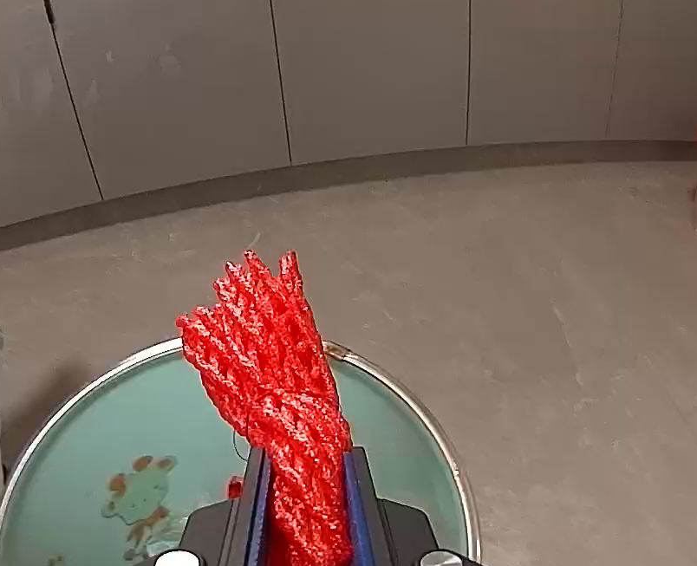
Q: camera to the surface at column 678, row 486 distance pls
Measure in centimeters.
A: 60.0 centimeters
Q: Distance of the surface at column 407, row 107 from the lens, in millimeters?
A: 1116 millimeters
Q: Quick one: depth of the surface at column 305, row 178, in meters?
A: 1.181 meters
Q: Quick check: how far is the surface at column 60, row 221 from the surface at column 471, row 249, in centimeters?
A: 91.0 centimeters
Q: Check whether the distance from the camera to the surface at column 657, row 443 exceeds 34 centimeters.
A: yes
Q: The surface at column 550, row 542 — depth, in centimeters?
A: 56.3 centimeters
